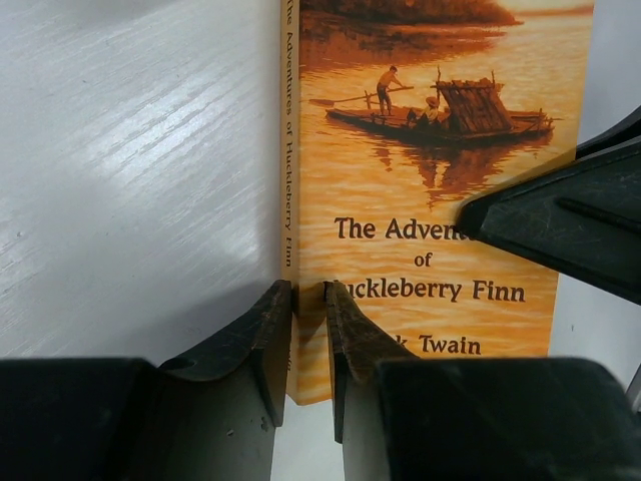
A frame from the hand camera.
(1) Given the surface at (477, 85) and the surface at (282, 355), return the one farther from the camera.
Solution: the surface at (477, 85)
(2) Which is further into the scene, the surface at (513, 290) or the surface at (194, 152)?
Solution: the surface at (513, 290)
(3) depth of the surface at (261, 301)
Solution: 11.9 cm
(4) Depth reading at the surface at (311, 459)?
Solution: 17.5 cm
